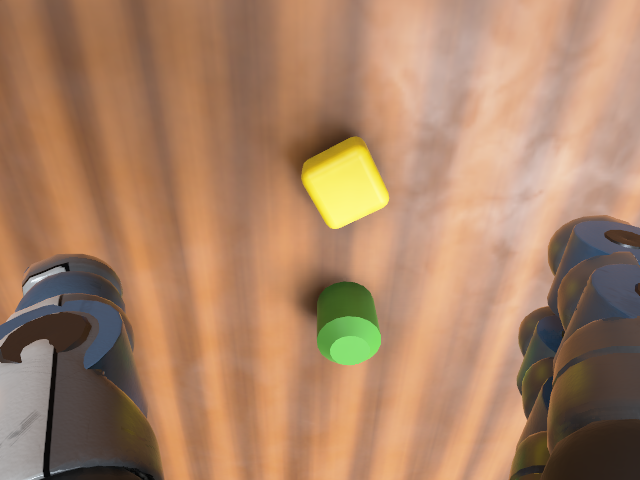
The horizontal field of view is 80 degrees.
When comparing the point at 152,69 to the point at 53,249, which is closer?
the point at 152,69

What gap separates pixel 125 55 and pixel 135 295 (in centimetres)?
15.2

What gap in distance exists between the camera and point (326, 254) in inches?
9.68

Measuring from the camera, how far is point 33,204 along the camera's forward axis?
0.229 meters

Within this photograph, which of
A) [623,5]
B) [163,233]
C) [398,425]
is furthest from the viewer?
[398,425]

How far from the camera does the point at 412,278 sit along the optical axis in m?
0.255

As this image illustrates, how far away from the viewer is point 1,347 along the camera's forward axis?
0.069 metres

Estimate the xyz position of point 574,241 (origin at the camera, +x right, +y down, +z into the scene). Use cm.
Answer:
(6.0, 0.0, 8.9)

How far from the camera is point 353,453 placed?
348 mm

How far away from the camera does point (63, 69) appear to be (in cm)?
19.3

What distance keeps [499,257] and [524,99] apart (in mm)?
98

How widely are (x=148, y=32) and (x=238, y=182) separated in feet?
0.280

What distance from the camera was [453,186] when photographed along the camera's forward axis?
22.4 centimetres

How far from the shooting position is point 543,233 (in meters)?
0.239

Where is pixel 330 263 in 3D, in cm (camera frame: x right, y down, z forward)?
(0.7, 1.5, 24.9)

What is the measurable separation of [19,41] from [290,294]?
0.201m

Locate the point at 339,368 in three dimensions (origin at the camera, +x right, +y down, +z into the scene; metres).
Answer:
(0.015, 0.100, 0.296)

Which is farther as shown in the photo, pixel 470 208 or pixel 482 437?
pixel 482 437

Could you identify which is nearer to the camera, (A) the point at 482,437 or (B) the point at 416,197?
(B) the point at 416,197

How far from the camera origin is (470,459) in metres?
0.353

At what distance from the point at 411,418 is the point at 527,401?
0.840 ft

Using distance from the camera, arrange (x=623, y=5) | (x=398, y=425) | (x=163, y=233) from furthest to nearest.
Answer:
(x=398, y=425), (x=163, y=233), (x=623, y=5)

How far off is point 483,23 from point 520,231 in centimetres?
12.3
